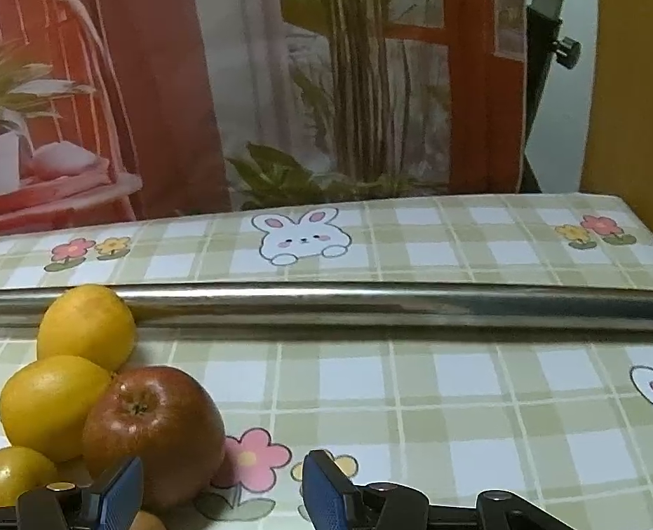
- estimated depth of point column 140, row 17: 0.53m
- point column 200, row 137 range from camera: 0.62m
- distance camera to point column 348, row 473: 0.23m
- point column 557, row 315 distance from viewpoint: 0.30m
